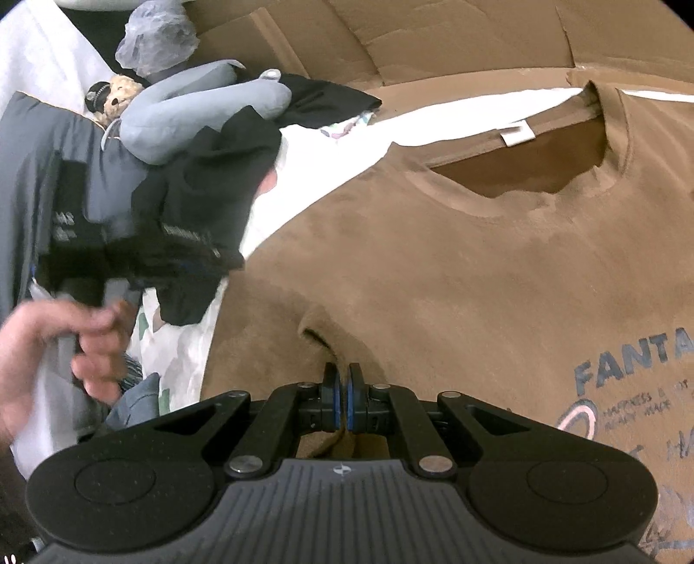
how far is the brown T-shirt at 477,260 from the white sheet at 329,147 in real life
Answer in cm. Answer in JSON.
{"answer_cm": 23.2}
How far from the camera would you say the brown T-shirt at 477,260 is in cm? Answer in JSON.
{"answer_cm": 17.7}
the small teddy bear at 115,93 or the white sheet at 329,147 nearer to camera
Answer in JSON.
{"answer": "white sheet"}
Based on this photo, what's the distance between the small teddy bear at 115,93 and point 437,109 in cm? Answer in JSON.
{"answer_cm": 55.1}
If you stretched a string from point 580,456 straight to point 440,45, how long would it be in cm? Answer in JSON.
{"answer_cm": 46.4}
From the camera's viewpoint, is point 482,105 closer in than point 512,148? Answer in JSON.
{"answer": false}
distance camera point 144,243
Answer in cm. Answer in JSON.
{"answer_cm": 17.4}
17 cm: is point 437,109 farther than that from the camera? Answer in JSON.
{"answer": true}
